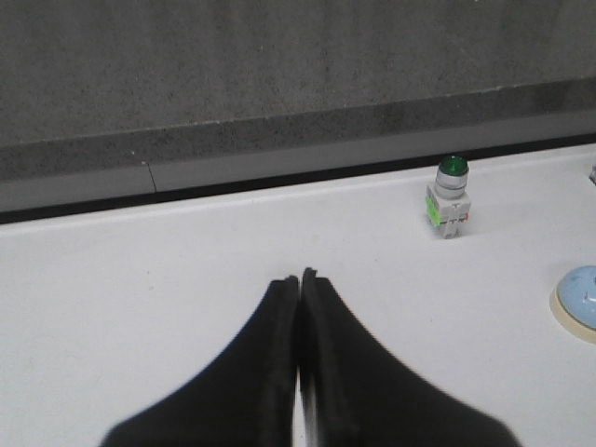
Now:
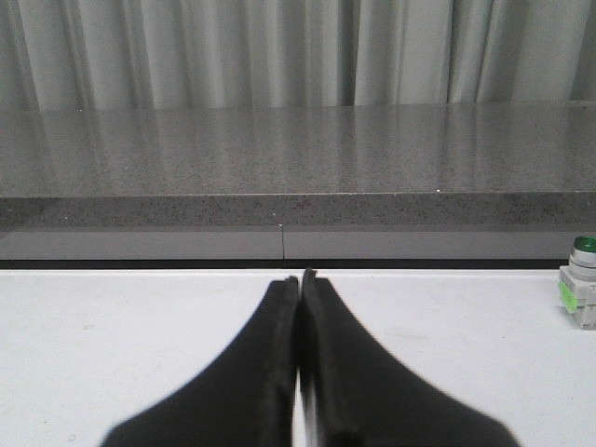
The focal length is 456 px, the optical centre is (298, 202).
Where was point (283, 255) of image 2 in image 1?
[155, 189]
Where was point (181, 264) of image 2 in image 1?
[36, 212]
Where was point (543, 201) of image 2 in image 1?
[415, 109]
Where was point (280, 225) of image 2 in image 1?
[144, 163]
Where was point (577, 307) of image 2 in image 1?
[441, 223]
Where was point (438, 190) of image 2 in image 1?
[312, 107]
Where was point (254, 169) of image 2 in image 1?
[100, 87]
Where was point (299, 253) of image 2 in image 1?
[171, 185]
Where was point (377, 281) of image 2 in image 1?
[258, 206]
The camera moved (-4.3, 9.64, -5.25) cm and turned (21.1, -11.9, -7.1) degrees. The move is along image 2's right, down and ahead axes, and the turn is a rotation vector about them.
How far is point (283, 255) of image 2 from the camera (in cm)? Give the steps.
Match in image 1: (155, 189)
Lens distortion: small
Without the rotation = (155, 189) rotated by (-21.1, 11.9, 7.1) degrees = (242, 348)
Shift in y = 348 − 255 = 93 px
Pixels from centre = 348 − 202 = 146 px
Depth = (focal length × move down − pixels from centre × move ahead) / shift = (456 × 9.64 − 146 × (-5.25)) / 93 = (4395.84 − (-766.5)) / 93 = 5162.34 / 93 = 55.5 cm
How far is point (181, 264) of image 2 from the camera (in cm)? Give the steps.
Match in image 1: (36, 212)
Lens distortion: small
Without the rotation = (36, 212) rotated by (-21.1, 11.9, 7.1) degrees = (129, 353)
Shift in y = 353 − 264 = 89 px
Pixels from centre = 353 − 202 = 151 px
Depth = (focal length × move down − pixels from centre × move ahead) / shift = (456 × 9.64 − 151 × (-5.25)) / 89 = (4395.84 − (-792.75)) / 89 = 5188.59 / 89 = 58.3 cm
